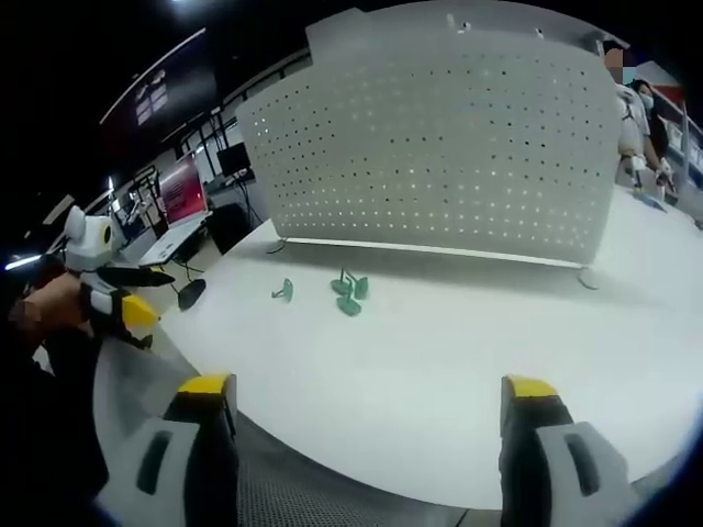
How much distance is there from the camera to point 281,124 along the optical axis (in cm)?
36.7

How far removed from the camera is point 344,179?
0.399 meters

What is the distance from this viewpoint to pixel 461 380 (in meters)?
0.220

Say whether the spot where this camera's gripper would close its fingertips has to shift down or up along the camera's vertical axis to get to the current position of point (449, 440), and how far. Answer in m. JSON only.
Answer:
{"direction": "down", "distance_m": 0.111}

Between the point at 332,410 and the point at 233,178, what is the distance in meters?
2.985

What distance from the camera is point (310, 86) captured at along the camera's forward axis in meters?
0.297

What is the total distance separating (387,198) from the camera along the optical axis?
39.1cm

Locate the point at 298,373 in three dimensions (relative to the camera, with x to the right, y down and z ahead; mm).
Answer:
(-86, 134, 269)

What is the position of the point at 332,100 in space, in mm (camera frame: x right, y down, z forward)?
(-54, -278, 305)

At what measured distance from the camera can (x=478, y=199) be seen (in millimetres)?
321

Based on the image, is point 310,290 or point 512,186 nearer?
point 512,186

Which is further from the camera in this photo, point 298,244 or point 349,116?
point 298,244

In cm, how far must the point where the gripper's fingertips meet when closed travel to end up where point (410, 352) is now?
15.1

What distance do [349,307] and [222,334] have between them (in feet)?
0.792

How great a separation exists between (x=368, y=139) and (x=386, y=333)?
0.295 meters

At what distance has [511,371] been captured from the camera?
20.9 centimetres

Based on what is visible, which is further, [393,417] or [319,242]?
[319,242]

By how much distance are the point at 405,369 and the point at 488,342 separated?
0.354 feet

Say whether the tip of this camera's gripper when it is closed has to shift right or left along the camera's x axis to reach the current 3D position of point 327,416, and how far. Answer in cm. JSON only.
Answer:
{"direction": "left", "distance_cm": 5.2}

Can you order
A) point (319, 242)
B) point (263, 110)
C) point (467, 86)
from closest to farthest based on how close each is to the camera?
point (467, 86) < point (263, 110) < point (319, 242)

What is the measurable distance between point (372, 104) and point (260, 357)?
41.4 centimetres

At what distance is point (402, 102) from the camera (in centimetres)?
27.2

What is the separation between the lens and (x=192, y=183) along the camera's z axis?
60.1 centimetres

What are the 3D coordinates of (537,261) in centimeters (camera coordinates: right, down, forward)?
(30.7, -1.4, 33.2)

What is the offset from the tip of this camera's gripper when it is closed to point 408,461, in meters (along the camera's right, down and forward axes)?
(0.029, 0.127, 0.035)

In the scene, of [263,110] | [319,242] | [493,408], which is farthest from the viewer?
[319,242]

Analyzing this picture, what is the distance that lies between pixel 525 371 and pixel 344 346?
231 mm
